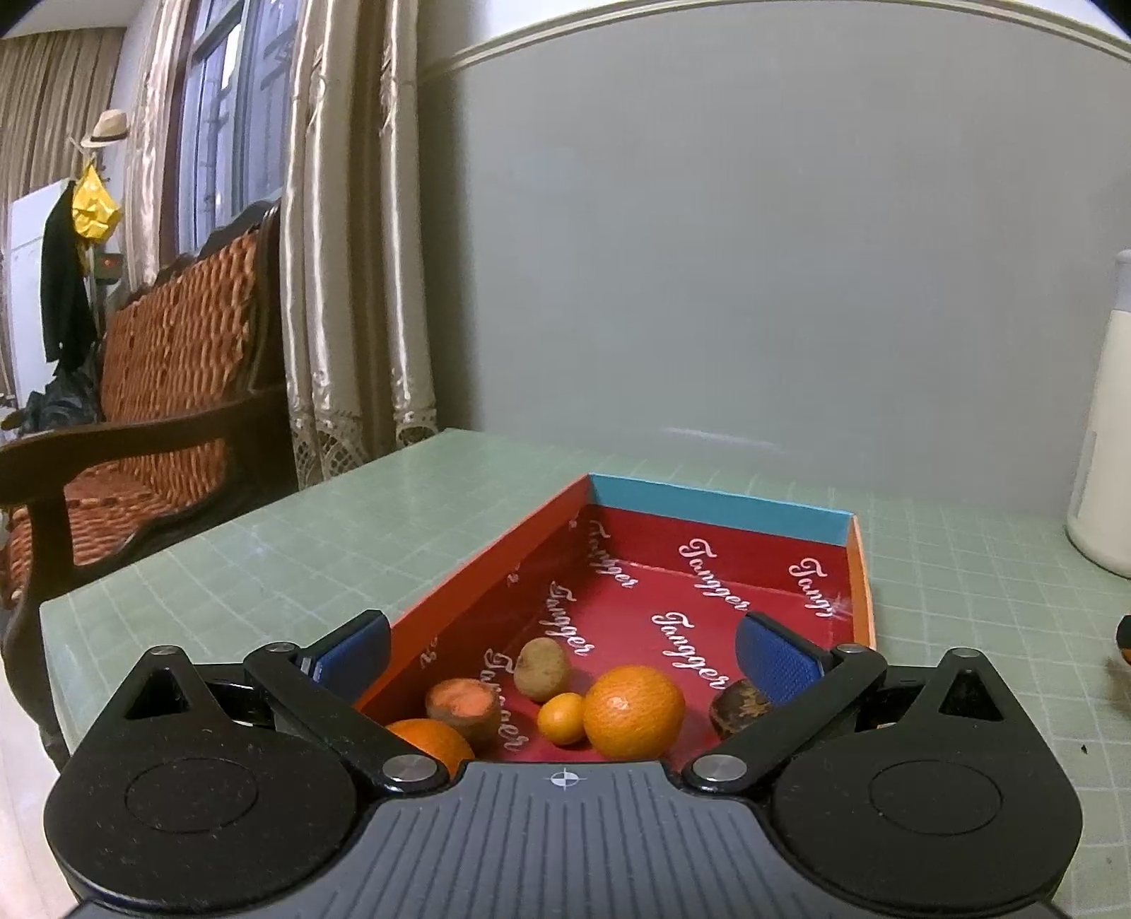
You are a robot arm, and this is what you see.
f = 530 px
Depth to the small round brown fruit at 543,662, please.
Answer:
The depth is 8.2 in.
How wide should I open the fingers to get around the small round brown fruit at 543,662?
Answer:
About 0.9 in.
